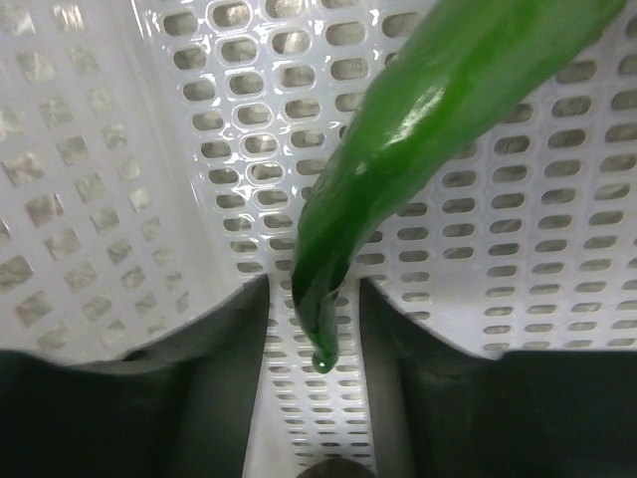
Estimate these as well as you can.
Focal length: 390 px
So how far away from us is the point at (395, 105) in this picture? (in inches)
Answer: about 4in
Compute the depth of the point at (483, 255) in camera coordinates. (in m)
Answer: about 0.14m
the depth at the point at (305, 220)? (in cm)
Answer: about 12cm
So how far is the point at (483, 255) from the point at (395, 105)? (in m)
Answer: about 0.07m
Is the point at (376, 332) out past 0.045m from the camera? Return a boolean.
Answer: true
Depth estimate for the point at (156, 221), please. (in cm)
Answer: about 13cm
